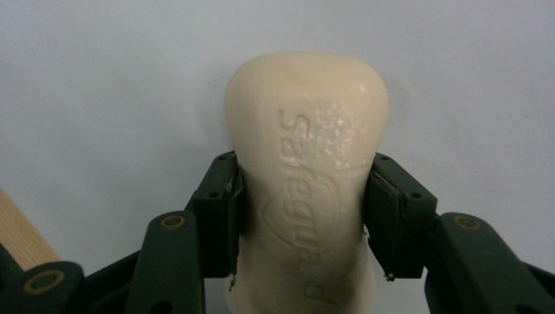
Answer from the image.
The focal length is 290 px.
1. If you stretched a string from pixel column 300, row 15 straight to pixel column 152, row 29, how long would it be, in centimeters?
around 6.2 cm
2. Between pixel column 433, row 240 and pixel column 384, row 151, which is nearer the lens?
pixel column 433, row 240
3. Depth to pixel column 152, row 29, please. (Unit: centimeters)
around 11.8 cm
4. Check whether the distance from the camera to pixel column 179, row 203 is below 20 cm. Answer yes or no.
yes
